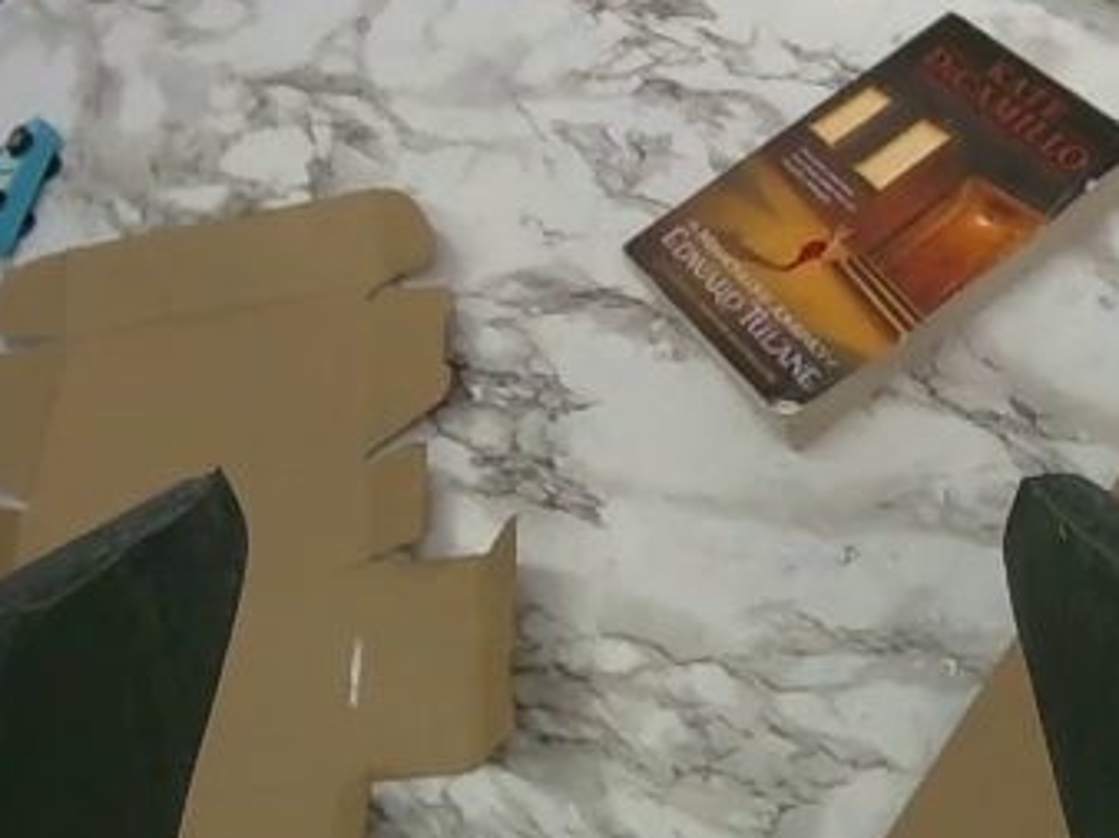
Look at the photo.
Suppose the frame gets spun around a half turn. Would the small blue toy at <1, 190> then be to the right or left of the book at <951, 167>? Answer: Right
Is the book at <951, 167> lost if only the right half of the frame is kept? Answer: No
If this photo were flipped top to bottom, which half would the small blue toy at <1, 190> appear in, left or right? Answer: Left
